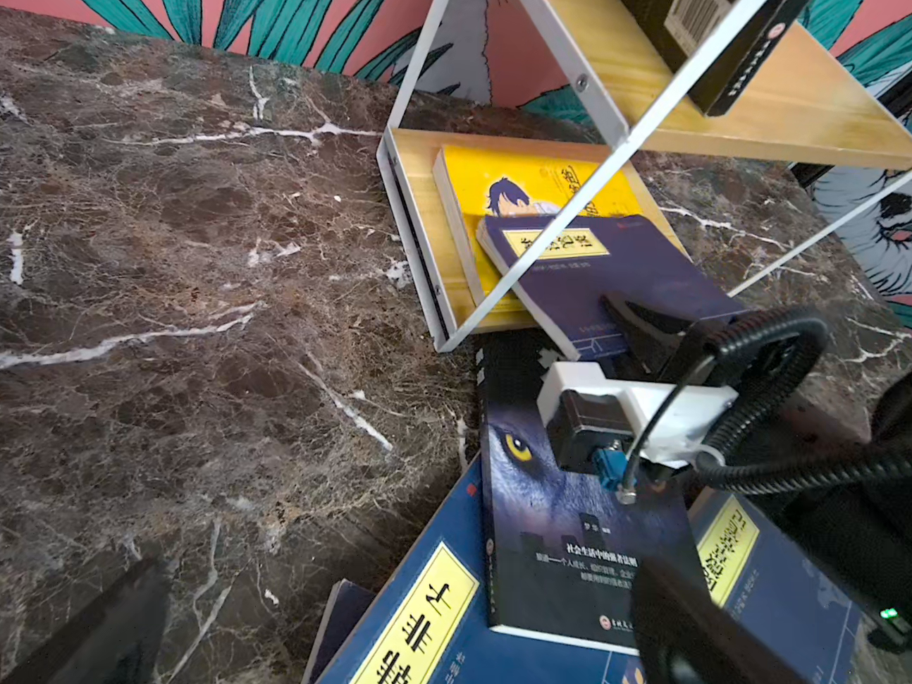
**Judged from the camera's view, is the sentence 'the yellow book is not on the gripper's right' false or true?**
False.

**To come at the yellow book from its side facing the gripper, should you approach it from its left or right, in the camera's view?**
Left.

